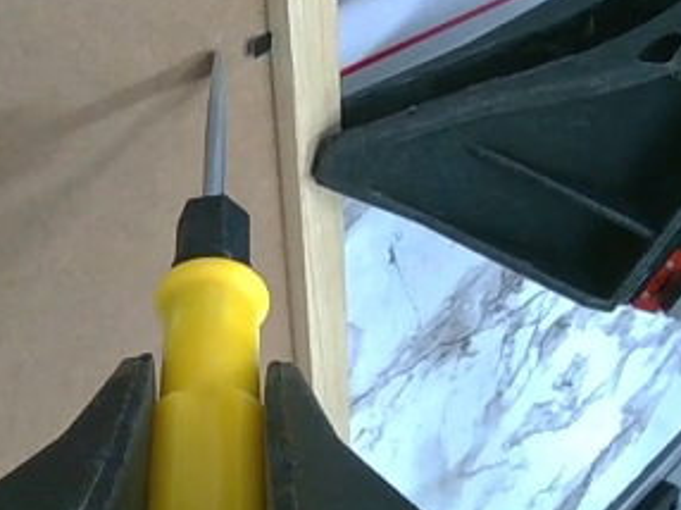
Input: If you measured straight from the spot at pixel (x=534, y=241) to the yellow-handled screwdriver at pixel (x=208, y=468) with a ruler, what would you get in mm? Number only.
Output: 142
Input: How far does the spot at pixel (x=384, y=442) sit from the spot at pixel (x=396, y=234) in mm? Number only.
Output: 87
Input: Need the closer of the yellow-handled screwdriver at pixel (x=208, y=468) and the spot at pixel (x=396, y=234) to the camera.
Output: yellow-handled screwdriver at pixel (x=208, y=468)
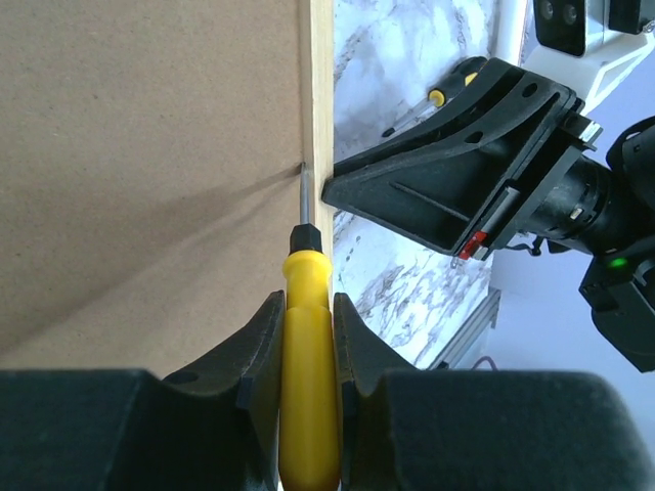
Input: If you measured straight from the spot at pixel (x=17, y=145) to the spot at pixel (x=466, y=82) with a ruler, what would you get in mm? Number only.
Output: 344
Input: How far does the spot at pixel (x=328, y=302) sit from the spot at pixel (x=556, y=145) in mm? Number only.
Output: 155
Input: Need the closer of the spot at pixel (x=88, y=390) and the spot at pixel (x=11, y=159) to the camera.
Output: spot at pixel (x=88, y=390)
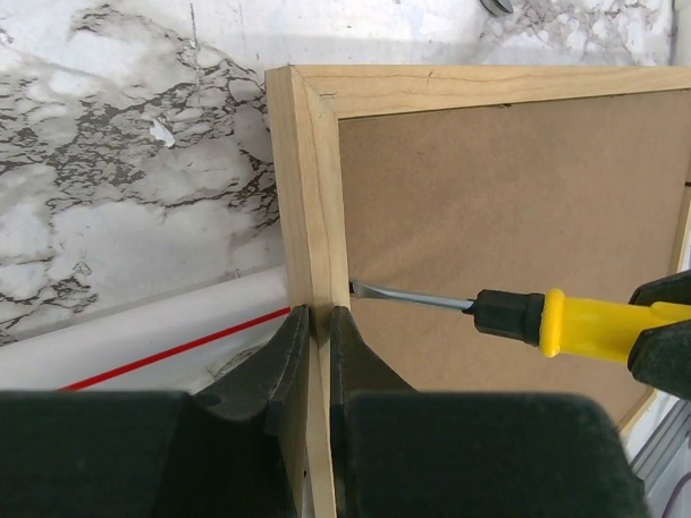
Input: If you measured straight from the spot at pixel (x=267, y=253) to the spot at pixel (x=183, y=146) with a ruler, what would you get in mm? Number only.
Output: 51
Input: How far does the spot at pixel (x=346, y=283) sit from the spot at pixel (x=468, y=14) in mm? Number only.
Output: 178
Input: Need the closer of the spot at pixel (x=133, y=400) and the spot at pixel (x=267, y=253) to the camera.
Output: spot at pixel (x=133, y=400)
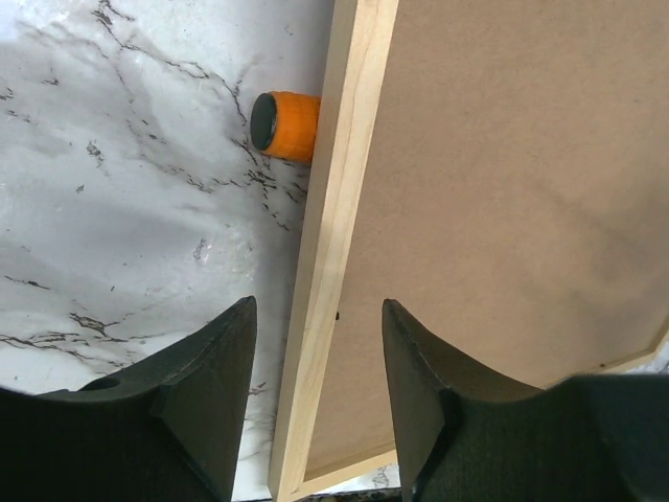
Input: If you measured straight from the orange cylinder at pixel (x=284, y=126) to the spot at pixel (x=465, y=94) with a ruler, what would you get in mm? Number only.
Output: 77
Input: How far does the spot at pixel (x=193, y=477) sit from the spot at pixel (x=263, y=298) in mm? Number only.
Output: 122
Input: Need the closer of the spot at pixel (x=95, y=313) and the spot at pixel (x=150, y=40) to the camera.
Output: spot at pixel (x=150, y=40)
